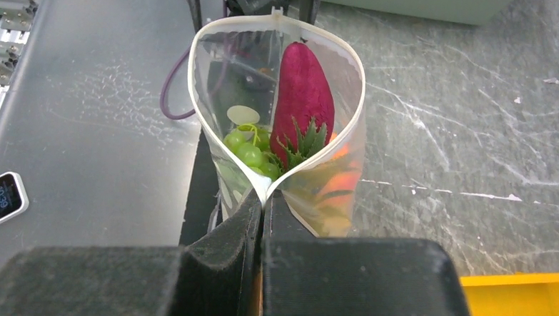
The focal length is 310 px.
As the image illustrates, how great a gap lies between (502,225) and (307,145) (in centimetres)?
44.4

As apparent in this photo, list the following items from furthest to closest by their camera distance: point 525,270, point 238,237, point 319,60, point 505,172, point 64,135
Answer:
point 64,135
point 505,172
point 525,270
point 319,60
point 238,237

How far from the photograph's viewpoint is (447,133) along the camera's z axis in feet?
1.760

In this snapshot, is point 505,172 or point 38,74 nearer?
point 505,172

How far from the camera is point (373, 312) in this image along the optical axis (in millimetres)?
30

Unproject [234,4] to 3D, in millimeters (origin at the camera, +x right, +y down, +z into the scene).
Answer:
(-66, -225, 452)

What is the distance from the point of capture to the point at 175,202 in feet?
1.701

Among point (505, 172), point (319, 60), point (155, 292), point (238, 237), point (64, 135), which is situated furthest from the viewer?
point (64, 135)

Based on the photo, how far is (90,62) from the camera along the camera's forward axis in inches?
23.27

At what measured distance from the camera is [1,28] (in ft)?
2.022

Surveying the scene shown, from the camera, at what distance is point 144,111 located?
0.561 meters

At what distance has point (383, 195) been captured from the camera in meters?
0.514

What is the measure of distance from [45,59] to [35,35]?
63 mm

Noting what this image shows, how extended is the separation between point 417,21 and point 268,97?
0.478m

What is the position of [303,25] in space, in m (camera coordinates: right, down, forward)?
(0.017, -0.099, 0.231)

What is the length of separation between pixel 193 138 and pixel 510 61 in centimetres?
59.6

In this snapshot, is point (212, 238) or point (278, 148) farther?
point (278, 148)

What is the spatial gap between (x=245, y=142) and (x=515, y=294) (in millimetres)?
502

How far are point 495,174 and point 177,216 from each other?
53.7 cm

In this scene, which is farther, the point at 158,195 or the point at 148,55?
the point at 148,55

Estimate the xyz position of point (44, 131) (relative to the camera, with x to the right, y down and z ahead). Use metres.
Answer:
(-0.429, -0.048, 0.559)

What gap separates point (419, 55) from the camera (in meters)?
0.574

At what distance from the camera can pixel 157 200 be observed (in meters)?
0.521
